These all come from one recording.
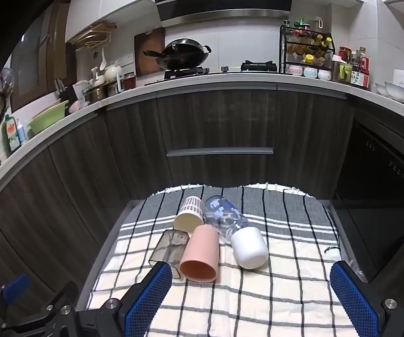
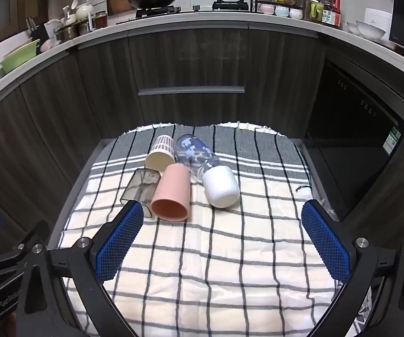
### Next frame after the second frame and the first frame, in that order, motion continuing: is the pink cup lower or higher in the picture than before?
lower

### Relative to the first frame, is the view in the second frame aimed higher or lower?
lower

